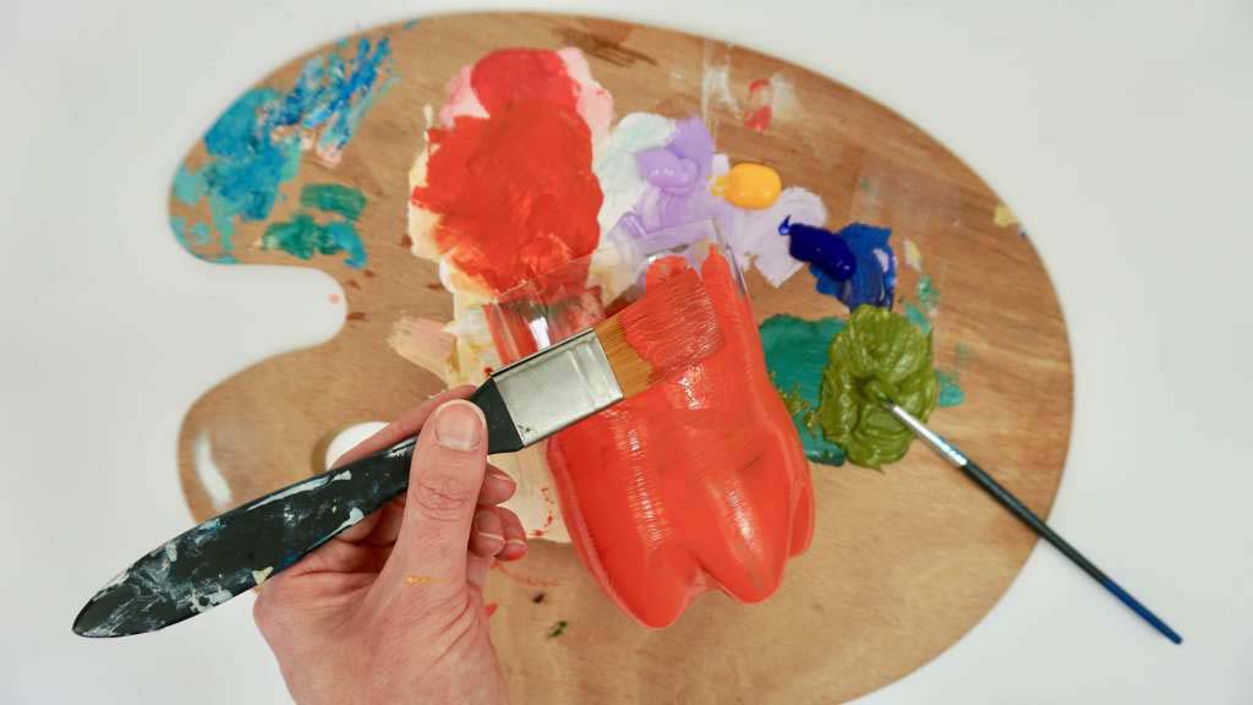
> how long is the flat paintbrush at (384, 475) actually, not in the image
20.5 cm
